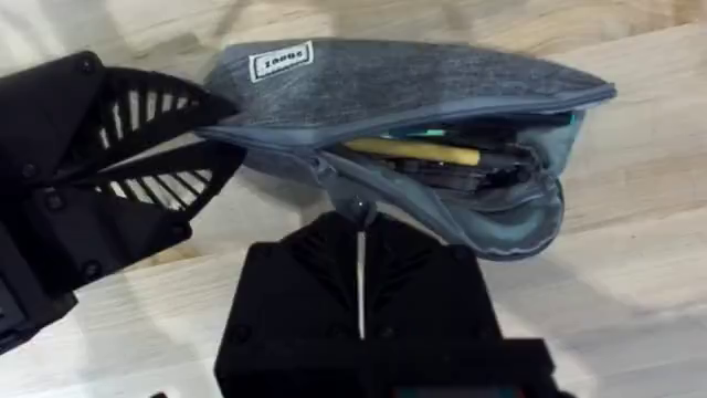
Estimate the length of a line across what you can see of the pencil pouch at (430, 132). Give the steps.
True span ≈ 22.1 cm
Edges: (217, 65), (559, 173)
Span in pixels = √((559 − 217)² + (173 − 65)²) = 359 px
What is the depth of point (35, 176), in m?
0.15
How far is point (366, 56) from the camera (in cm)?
21.5
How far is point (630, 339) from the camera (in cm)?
34.6
